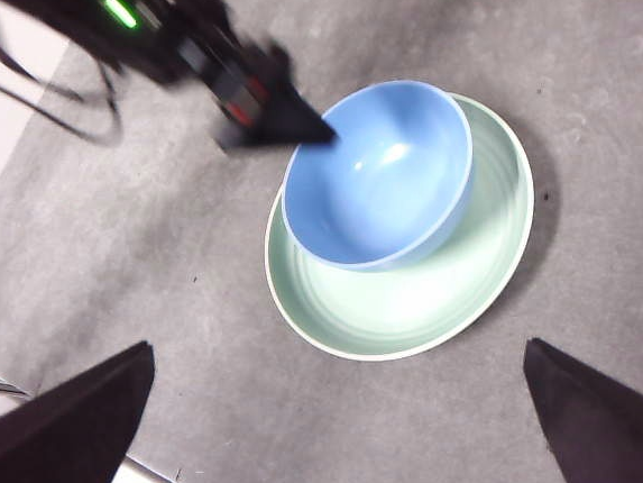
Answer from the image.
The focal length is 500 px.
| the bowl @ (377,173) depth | 389 mm |
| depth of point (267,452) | 354 mm |
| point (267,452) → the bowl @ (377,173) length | 216 mm |
